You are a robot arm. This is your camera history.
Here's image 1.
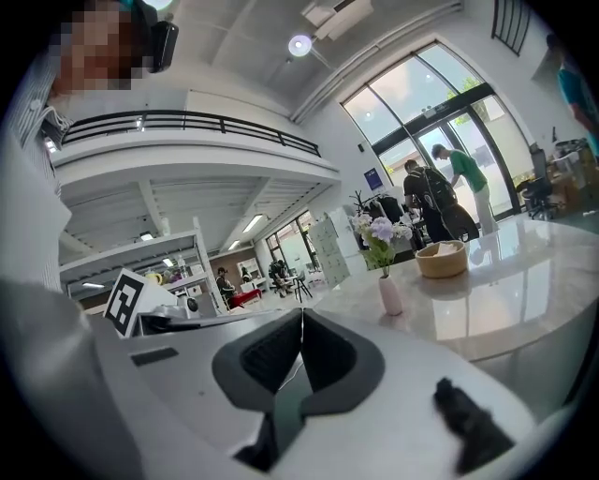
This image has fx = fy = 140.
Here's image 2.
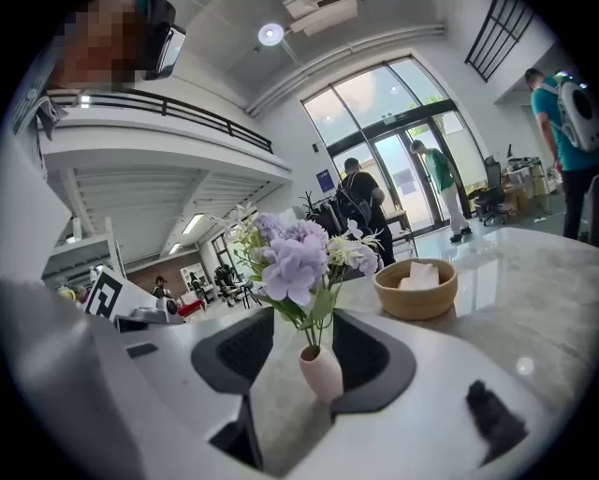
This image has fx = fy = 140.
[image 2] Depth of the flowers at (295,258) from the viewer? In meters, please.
0.12

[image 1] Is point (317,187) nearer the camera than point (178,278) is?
no

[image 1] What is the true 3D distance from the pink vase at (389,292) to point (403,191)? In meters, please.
2.93

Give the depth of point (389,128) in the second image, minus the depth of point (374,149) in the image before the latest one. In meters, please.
-0.54

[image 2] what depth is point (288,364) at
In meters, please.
0.27

